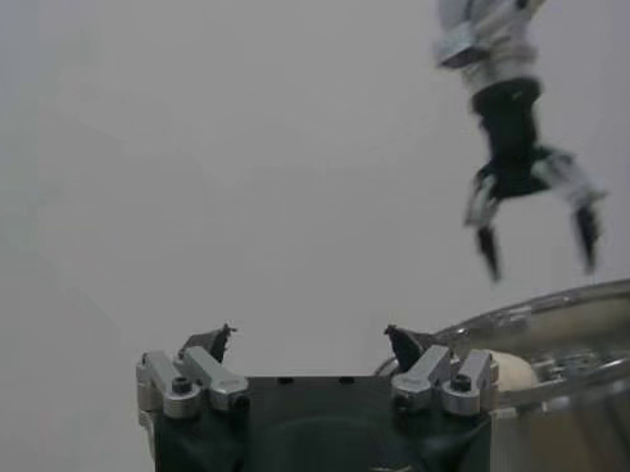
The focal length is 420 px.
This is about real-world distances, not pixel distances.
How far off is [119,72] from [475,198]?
2.040ft

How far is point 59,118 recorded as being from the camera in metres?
0.685

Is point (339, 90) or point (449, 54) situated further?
point (339, 90)

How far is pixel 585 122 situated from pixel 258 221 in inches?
28.12

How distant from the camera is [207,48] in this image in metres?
0.760

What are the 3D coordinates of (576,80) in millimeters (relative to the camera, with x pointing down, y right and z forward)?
(-328, 550, 933)

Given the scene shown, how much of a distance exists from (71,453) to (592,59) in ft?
4.106

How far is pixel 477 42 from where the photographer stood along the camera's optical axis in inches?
15.75

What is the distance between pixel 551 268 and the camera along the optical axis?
82.4 cm

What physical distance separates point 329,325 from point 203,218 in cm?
27.9

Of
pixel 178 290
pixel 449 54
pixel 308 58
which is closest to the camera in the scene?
pixel 449 54

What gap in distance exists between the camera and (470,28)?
1.308 feet

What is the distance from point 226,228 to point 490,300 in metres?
0.489

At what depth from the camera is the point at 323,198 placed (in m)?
0.757

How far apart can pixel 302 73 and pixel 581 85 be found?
0.603 meters

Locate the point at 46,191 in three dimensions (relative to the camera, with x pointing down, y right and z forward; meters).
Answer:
(-0.073, -0.442, 0.665)

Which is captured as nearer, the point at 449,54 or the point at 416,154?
the point at 449,54

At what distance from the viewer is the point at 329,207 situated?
756mm

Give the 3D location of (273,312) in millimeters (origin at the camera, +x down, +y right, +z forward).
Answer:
(128, -70, 706)

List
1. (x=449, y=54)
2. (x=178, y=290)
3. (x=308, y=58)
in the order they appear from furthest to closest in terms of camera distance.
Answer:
(x=308, y=58)
(x=178, y=290)
(x=449, y=54)

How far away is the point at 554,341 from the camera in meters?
0.491

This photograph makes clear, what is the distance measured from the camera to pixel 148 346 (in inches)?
26.15

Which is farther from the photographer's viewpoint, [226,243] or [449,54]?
[226,243]
